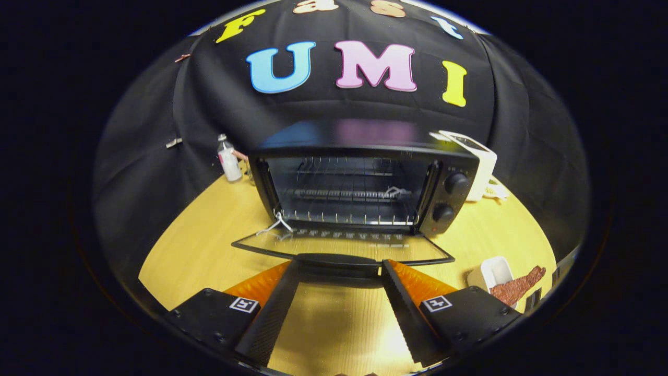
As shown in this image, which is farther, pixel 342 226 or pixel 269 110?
pixel 269 110

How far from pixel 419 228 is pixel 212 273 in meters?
0.415

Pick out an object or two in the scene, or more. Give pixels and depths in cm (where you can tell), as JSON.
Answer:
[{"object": "white dish", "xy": [492, 271]}, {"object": "bench", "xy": [208, 250], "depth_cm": 28.3}, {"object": "door handle", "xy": [336, 260]}]

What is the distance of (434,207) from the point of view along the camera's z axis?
0.238 metres

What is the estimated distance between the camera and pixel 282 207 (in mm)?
301

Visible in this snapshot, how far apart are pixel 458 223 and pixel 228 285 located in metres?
0.491

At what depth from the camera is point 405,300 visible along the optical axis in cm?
7.7

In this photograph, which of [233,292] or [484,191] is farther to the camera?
[484,191]

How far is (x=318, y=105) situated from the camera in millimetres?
637

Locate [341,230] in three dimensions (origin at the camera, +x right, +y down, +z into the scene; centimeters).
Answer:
(0.4, 7.6, 31.8)

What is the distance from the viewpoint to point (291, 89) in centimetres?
58.2

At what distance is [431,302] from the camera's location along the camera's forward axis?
2.46 inches

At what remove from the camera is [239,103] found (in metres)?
0.583

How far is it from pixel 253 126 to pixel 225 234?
0.600 metres

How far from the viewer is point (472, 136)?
0.669m

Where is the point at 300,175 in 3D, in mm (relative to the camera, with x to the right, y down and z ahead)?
(-90, -52, 383)

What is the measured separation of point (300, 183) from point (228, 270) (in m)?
0.264

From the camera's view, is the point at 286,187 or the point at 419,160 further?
the point at 286,187
